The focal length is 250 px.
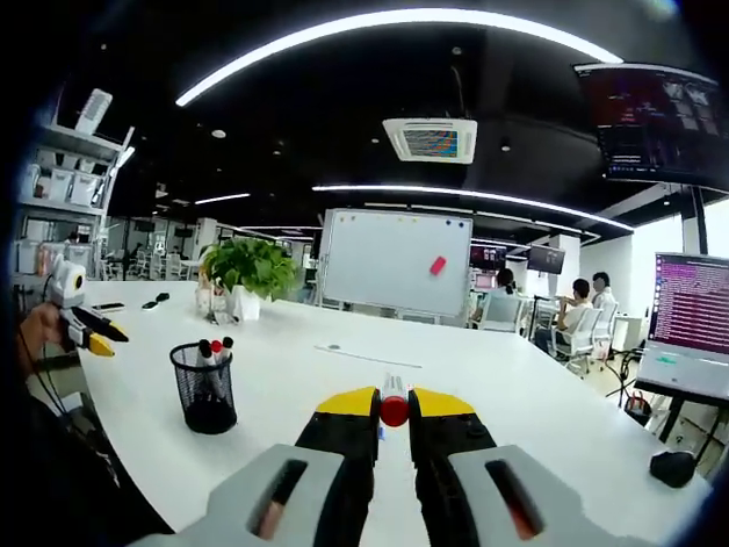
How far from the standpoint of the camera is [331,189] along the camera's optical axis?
4606mm

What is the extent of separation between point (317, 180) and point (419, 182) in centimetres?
183.9

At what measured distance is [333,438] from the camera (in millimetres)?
63

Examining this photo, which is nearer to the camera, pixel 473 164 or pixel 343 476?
pixel 343 476

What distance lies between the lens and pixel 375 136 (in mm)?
2759

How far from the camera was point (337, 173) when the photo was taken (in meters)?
3.904

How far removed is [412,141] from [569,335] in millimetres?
2788

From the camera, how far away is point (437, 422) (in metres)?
0.072

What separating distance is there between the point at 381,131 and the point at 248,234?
157.21 inches

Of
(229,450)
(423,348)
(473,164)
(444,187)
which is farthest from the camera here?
(444,187)

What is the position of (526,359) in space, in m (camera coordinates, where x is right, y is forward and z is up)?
(0.505, 0.613, -0.272)

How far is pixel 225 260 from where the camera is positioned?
74.3 cm

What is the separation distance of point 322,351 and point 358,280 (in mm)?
931

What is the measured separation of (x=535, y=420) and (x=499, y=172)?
3.692m

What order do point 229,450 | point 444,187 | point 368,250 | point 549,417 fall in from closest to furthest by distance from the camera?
point 229,450
point 549,417
point 368,250
point 444,187

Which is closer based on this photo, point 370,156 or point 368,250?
point 368,250

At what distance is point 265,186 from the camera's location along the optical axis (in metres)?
4.506

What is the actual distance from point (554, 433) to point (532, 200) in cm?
451.2

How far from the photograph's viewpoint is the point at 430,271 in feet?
4.591

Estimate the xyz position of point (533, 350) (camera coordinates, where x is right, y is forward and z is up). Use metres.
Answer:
(0.614, 0.708, -0.282)

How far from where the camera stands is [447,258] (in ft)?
4.488

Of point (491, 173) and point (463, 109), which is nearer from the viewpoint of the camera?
point (463, 109)

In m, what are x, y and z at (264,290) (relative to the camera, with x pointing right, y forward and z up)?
(-0.351, 0.802, -0.059)
